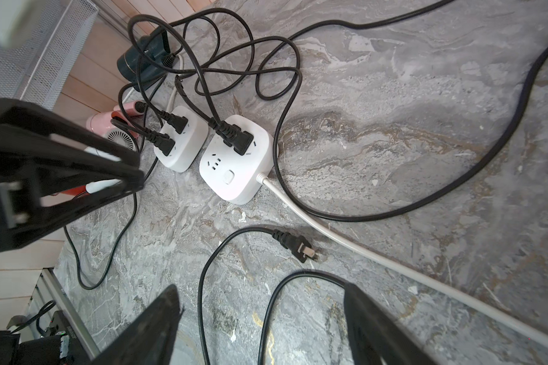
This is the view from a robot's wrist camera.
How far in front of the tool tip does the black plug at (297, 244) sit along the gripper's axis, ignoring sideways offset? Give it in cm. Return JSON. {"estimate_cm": 9}
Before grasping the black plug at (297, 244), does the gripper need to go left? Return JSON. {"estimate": false}
